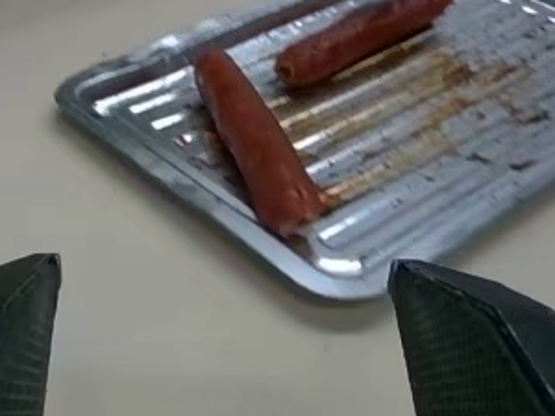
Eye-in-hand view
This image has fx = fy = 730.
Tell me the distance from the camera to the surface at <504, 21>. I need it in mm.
333 mm.
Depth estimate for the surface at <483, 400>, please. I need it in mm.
79 mm.
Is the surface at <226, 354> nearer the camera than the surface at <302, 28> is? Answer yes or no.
Yes.
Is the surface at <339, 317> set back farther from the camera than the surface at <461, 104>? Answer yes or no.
No.
